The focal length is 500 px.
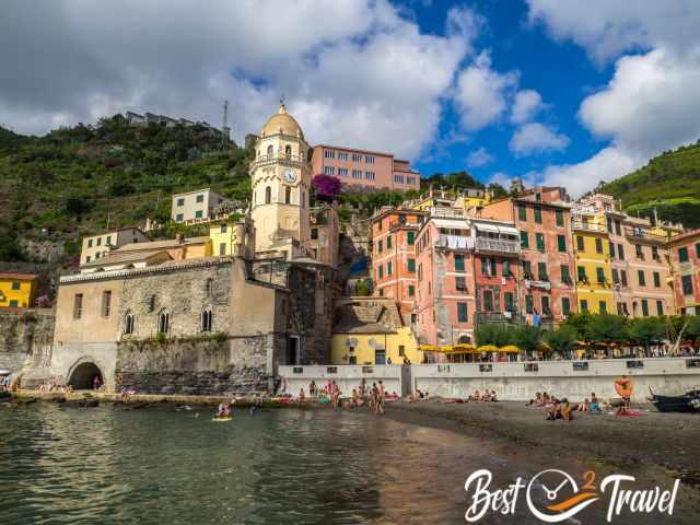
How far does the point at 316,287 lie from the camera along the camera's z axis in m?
40.4

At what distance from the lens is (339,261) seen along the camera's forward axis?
59375 mm

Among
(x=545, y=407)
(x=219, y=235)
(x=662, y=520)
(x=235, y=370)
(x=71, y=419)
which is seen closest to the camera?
(x=662, y=520)

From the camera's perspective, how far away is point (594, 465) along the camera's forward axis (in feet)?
43.9

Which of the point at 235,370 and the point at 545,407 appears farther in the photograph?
the point at 235,370

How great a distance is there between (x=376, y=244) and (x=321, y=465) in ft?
120

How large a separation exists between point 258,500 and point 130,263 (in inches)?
1537

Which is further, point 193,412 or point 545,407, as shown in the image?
point 193,412

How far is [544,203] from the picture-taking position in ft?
136

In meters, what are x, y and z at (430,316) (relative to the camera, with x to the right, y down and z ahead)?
(6.24, 4.20, 38.69)

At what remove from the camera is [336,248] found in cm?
5916

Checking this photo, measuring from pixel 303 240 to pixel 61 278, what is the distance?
69.4 feet

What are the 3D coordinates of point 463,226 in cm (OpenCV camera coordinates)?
(895, -281, 3941)

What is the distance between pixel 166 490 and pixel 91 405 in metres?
25.2

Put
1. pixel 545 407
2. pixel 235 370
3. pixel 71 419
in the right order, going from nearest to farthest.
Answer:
pixel 545 407 < pixel 71 419 < pixel 235 370

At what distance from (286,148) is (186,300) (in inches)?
722

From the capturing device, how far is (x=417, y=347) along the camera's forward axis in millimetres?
38938

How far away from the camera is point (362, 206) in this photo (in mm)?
75750

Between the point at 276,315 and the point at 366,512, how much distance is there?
82.2ft

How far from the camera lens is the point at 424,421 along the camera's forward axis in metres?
24.0

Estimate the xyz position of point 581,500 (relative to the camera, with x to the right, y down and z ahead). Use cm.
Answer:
(484, 498, 1042)

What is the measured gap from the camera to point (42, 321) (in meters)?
43.7

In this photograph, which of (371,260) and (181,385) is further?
(371,260)
